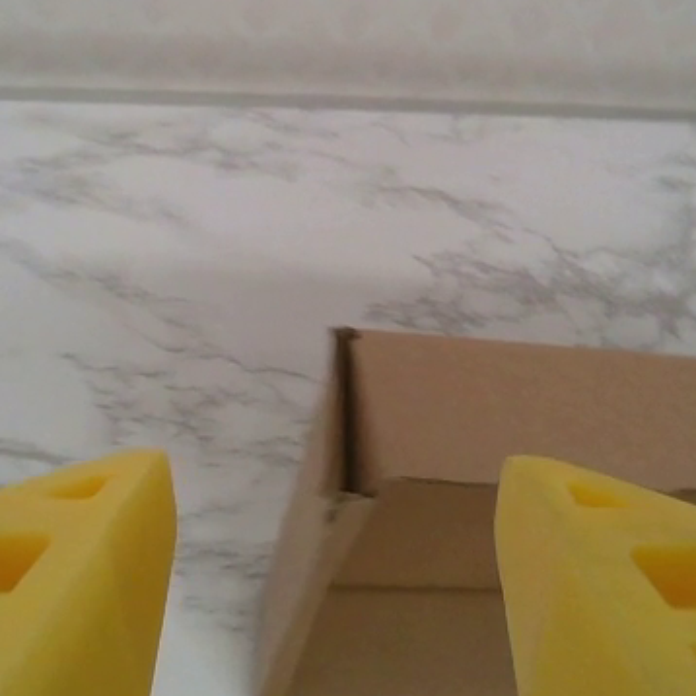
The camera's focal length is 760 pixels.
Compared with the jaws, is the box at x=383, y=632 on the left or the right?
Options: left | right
right
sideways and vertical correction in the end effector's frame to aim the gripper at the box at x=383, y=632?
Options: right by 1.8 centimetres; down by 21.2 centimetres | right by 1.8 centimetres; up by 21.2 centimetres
right by 1.8 centimetres; down by 21.2 centimetres
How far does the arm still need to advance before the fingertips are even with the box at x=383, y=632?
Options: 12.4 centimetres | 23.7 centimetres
12.4 centimetres
